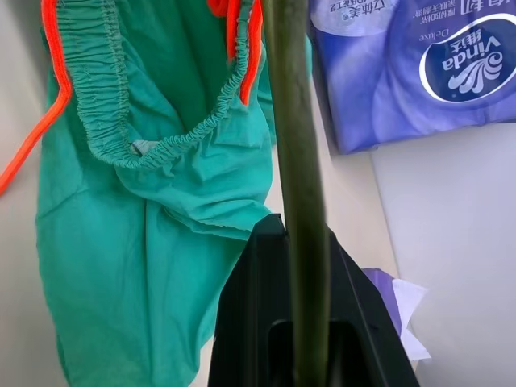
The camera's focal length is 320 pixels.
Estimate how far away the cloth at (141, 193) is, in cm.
16.5
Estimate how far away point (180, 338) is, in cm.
18.6
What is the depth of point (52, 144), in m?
0.144
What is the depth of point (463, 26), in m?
0.410
